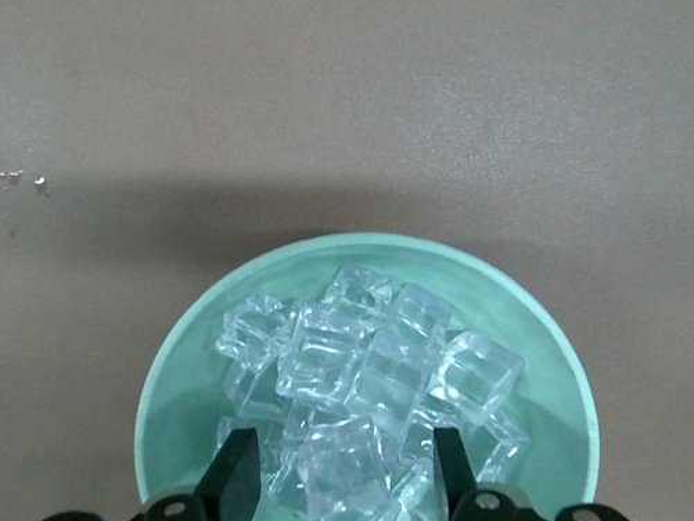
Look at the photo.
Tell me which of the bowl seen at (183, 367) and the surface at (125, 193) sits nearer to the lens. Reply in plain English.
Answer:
The bowl seen at (183, 367), by the look of it.
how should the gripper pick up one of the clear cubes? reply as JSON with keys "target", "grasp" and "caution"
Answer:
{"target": "a clear cube on top of the pile", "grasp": "come in from above and close the fingers on two opposite faces", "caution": "may be slippery and neighbouring cubes can shift, so close slowly and check the hold before lifting"}
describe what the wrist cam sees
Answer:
A round mint-green bowl holding a pile of clear, ice-like cubes sits on a plain brownish-grey surface. Two black gripper fingers reach in from the bottom edge over the bowl. A few small clear droplets are on the surface at the far left.
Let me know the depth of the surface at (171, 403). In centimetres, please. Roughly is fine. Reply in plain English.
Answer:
Roughly 17 centimeters from the viewpoint.
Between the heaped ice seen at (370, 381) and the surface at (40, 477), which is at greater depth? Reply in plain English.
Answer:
the surface at (40, 477)
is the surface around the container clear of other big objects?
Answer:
Yes, just a few small droplets.
